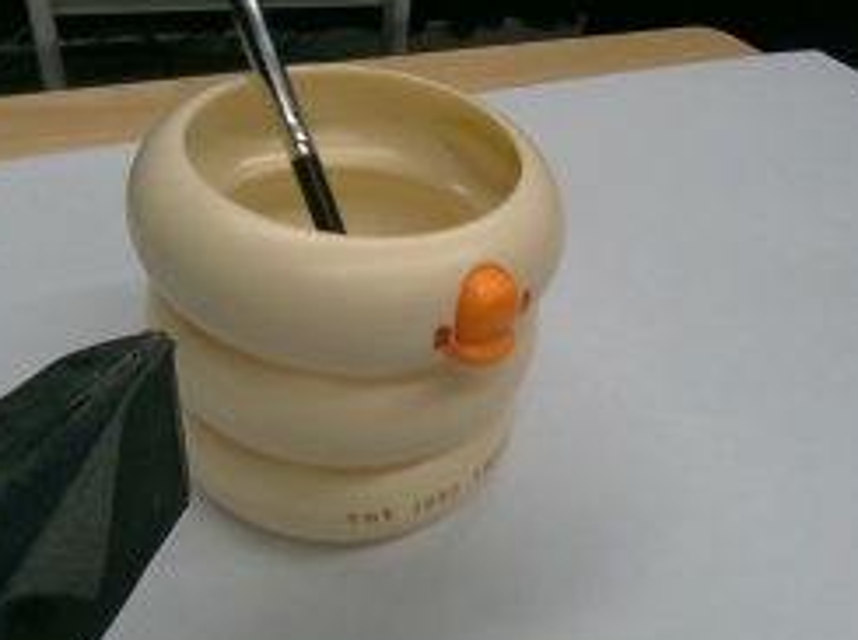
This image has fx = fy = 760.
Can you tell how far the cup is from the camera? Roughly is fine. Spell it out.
Fifteen centimetres
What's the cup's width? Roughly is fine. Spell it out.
Ten centimetres
